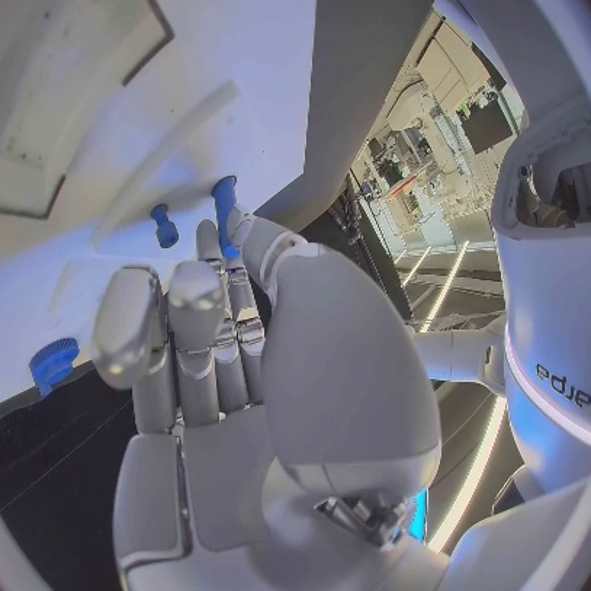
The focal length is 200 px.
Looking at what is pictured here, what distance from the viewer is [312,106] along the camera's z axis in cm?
12.6

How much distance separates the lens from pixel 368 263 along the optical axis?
2.177 ft

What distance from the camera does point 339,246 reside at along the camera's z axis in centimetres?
66.7

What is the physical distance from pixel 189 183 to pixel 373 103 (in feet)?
0.706

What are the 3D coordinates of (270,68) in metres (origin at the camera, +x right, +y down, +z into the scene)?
(-0.011, -0.095, 0.075)

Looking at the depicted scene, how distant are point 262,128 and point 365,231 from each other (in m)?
1.248

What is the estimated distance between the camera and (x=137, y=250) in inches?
4.51

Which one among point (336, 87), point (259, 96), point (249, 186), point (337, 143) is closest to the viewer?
point (259, 96)

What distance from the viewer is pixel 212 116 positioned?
7.8 cm

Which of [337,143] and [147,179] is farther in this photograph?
[337,143]

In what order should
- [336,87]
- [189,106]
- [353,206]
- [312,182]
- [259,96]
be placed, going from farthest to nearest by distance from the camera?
[353,206] > [312,182] > [336,87] > [259,96] > [189,106]

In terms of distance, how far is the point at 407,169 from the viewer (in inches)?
103.88

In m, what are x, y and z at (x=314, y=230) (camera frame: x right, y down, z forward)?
(0.067, -0.182, 0.666)

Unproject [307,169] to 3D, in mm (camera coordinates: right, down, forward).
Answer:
(16, -129, 230)

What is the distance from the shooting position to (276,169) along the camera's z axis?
0.177 meters

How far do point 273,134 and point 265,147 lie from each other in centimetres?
1.1

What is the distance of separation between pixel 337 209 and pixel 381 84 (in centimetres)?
54.8

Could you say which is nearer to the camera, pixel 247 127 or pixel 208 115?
pixel 208 115

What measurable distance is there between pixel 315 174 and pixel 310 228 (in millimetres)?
398

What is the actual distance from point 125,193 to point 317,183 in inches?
11.63

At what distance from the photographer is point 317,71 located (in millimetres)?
95

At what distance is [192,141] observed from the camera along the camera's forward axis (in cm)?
8.1

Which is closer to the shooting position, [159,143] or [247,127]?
[159,143]
